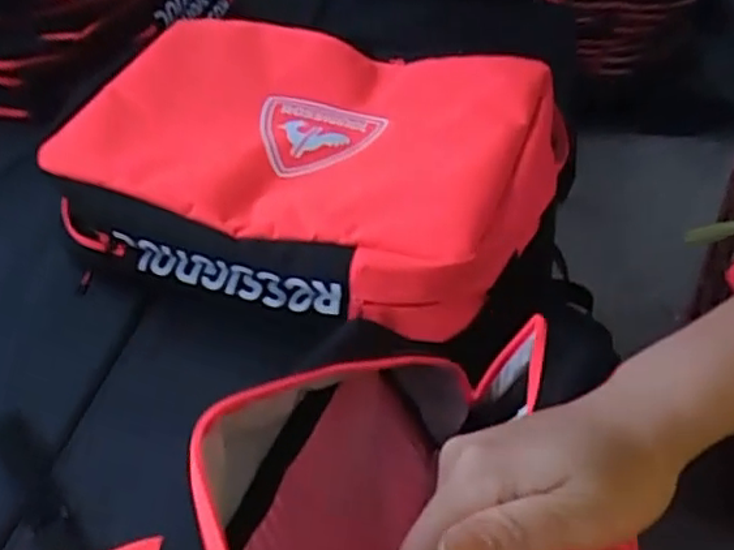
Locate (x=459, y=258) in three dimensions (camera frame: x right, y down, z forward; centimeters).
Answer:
(7.9, -1.4, 66.0)

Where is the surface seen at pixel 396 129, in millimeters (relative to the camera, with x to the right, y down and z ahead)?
(33, -159, 840)

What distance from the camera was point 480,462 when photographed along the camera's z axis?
0.28 m

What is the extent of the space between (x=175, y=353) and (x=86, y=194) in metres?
0.18

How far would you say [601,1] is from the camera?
7.076 ft

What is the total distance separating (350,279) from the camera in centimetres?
68.0

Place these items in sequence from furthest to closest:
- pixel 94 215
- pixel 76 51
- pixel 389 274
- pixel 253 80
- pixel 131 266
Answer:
pixel 76 51, pixel 253 80, pixel 131 266, pixel 94 215, pixel 389 274

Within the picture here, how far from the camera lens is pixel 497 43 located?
6.484 feet

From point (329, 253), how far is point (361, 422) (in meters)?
0.30

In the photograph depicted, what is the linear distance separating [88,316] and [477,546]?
636 mm

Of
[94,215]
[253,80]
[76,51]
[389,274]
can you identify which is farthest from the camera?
[76,51]

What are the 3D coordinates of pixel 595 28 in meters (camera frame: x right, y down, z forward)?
(0.644, -0.698, 2.194)

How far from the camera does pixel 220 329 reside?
0.77 m

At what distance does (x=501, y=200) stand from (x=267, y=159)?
0.797 ft

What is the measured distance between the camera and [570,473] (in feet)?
0.89

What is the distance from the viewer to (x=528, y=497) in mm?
272

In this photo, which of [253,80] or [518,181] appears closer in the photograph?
[518,181]

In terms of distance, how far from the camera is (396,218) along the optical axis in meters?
0.71

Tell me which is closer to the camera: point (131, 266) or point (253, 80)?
point (131, 266)

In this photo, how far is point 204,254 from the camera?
70.7cm

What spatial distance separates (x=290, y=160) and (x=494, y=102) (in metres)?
0.22

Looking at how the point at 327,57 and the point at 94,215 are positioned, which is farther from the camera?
the point at 327,57

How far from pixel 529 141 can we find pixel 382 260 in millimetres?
231
